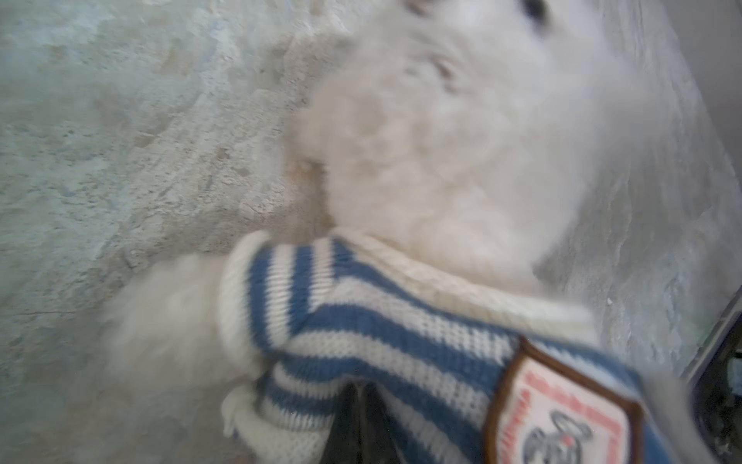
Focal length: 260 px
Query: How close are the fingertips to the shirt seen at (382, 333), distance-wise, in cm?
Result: Around 3.2 cm
